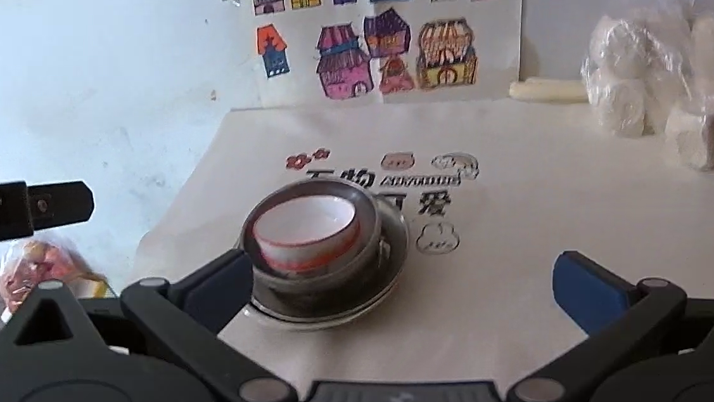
Width of the white bowl at column 307, row 231 please. No need to be exact.

It's about 3 inches across.

Tell me the distance from the viewpoint to the metal plate at column 318, row 311. No need to be exact.

About 14 inches from the camera.

